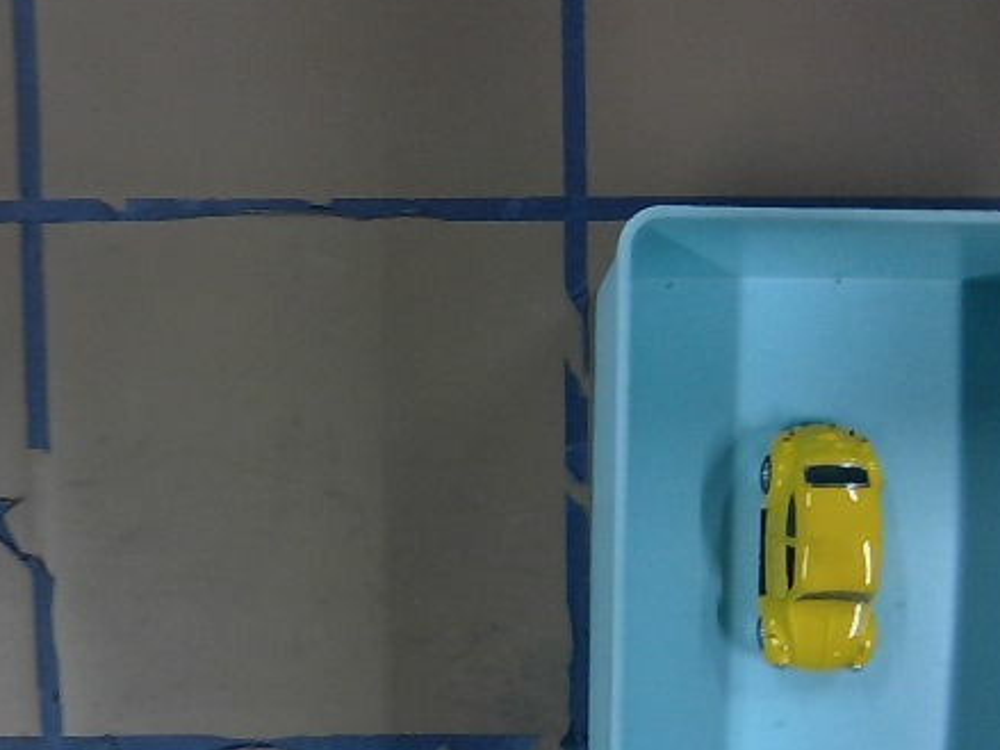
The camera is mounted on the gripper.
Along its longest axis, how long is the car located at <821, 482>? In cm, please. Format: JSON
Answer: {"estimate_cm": 10.4}
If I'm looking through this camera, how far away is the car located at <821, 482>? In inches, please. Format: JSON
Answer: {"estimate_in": 17.0}
